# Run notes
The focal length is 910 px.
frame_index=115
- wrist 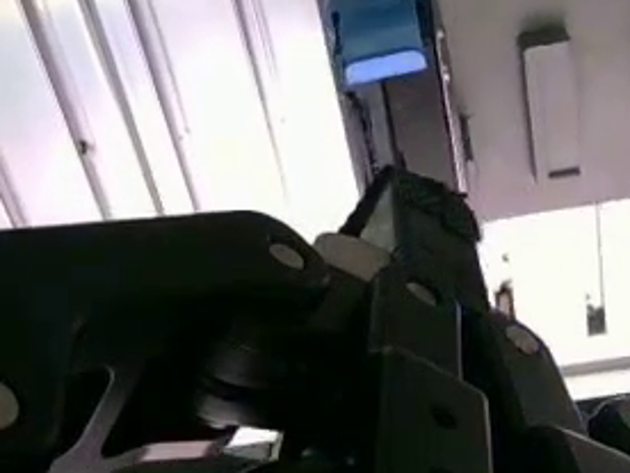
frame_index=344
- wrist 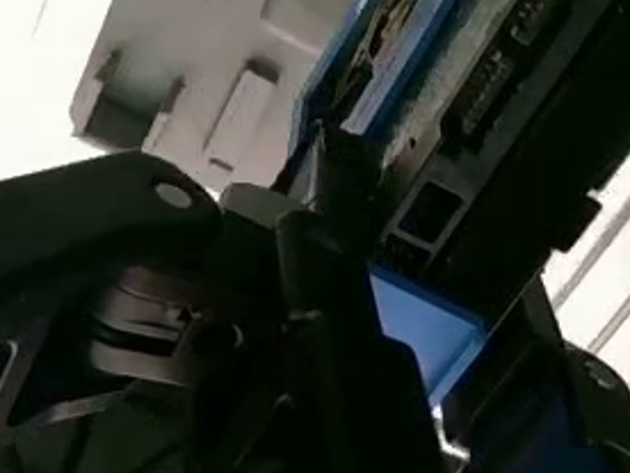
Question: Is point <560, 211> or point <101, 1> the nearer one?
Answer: Point <560, 211>.

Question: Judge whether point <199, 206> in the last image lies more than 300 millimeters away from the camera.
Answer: No.

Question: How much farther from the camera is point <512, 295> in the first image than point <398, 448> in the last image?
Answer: 321 millimeters.

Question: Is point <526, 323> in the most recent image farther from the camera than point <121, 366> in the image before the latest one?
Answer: Yes.

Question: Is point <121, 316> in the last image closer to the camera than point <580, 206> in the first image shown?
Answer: Yes.

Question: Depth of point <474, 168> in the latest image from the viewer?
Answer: ~121 millimeters.

